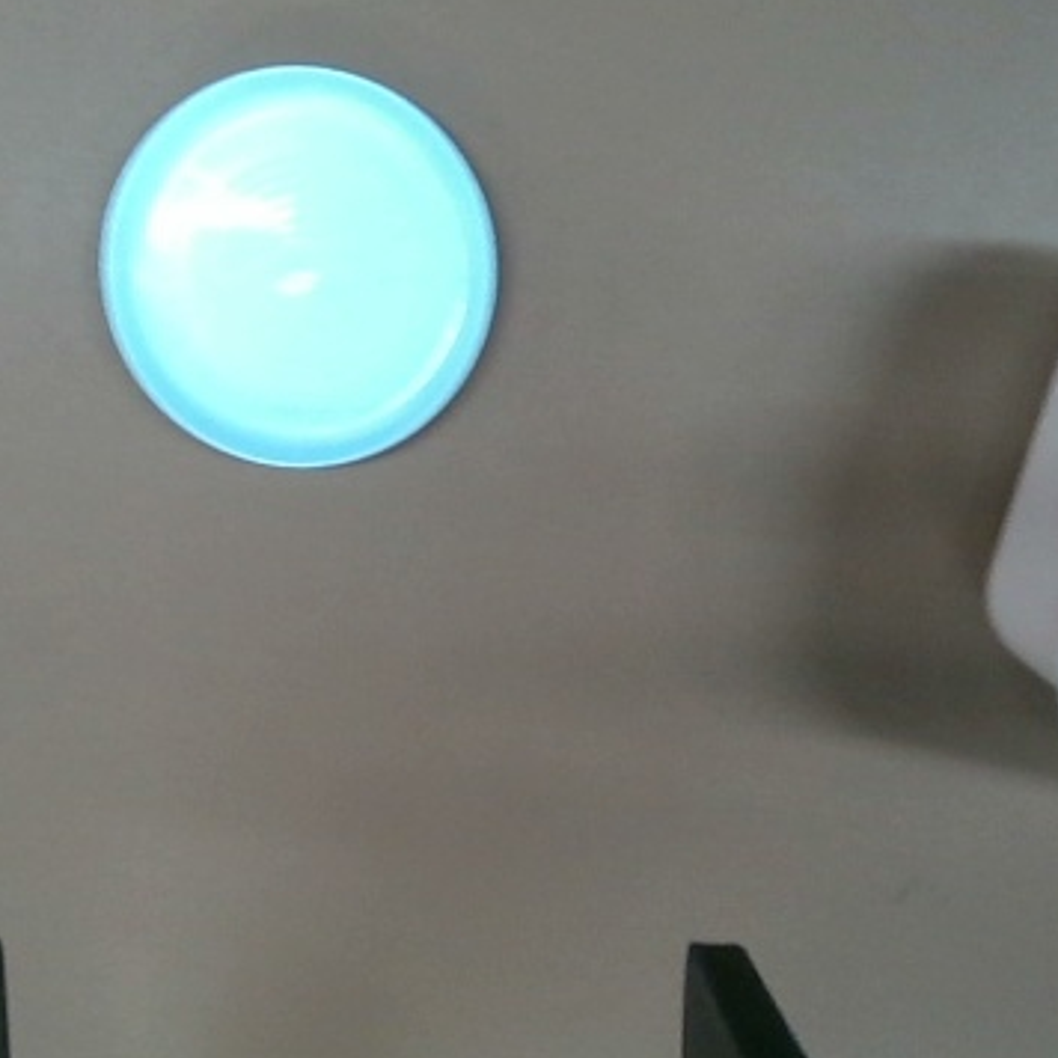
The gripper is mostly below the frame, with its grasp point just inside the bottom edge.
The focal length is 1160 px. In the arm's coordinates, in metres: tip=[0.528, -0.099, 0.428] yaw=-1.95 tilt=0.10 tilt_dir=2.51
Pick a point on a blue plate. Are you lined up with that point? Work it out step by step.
Blue plate: pixel (298, 224)
Going straight down, the gripper lands at: (418, 533)
Gap right in the picture ≈ -0.053 m
Gap up in the picture ≈ 0.153 m
Picture right, in the arm's axes = (cos(yaw), sin(yaw)) = (cos(-1.95), sin(-1.95)) = (-0.370, -0.929)
Picture up, in the arm's axes = (-sin(yaw), cos(yaw)) = (0.929, -0.370)
Move = gap right * picture right + gap up * picture up = -0.053 * (-0.370, -0.929) + 0.153 * (0.929, -0.370) = (0.162, -0.007) m
Goal = tip + move = (0.528, -0.099) + (0.162, -0.007) = (0.690, -0.106) m
Length of the move = sqrt(0.162^2 + (-0.007)^2) = 0.162 m
Lined up (within 0.02 m)? 0.162 >= 0.02, so no
